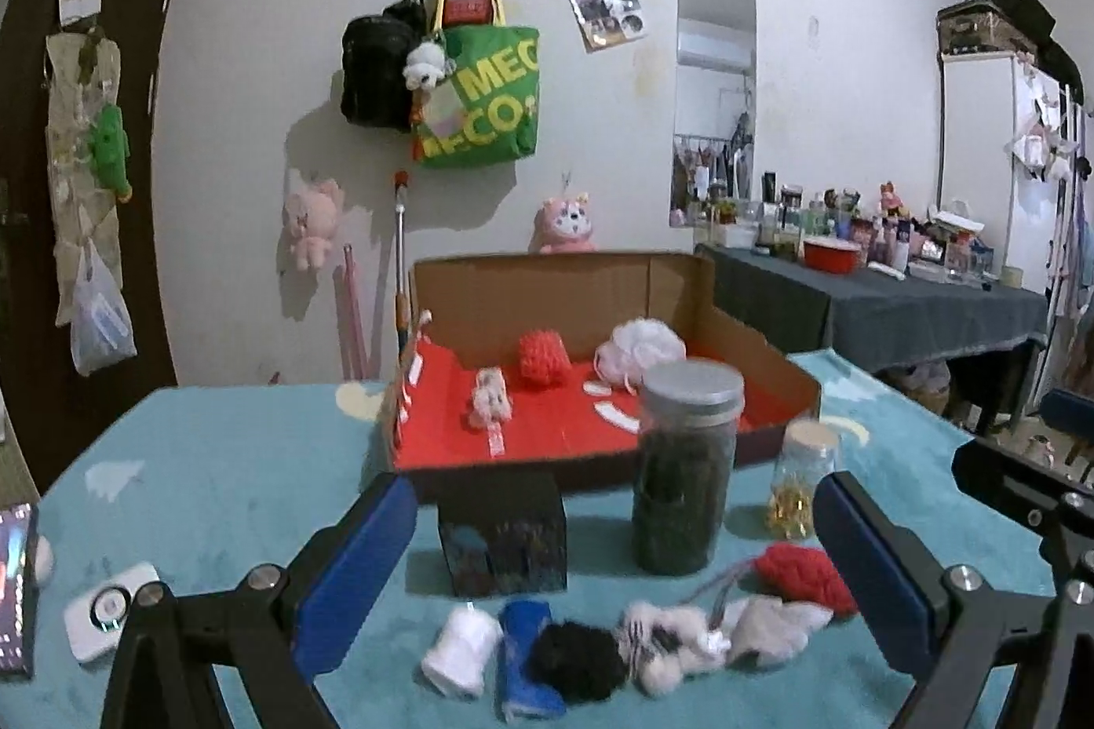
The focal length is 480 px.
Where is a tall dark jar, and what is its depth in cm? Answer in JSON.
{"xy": [683, 472], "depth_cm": 24.5}
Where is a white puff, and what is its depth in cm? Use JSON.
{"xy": [639, 347], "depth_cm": 51.8}
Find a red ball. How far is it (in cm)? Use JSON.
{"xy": [543, 355], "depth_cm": 49.7}
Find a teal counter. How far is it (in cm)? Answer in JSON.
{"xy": [220, 500], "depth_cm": 27.6}
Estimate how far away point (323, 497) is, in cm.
31.0
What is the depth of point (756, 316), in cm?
117.9
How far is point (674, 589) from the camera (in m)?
0.260
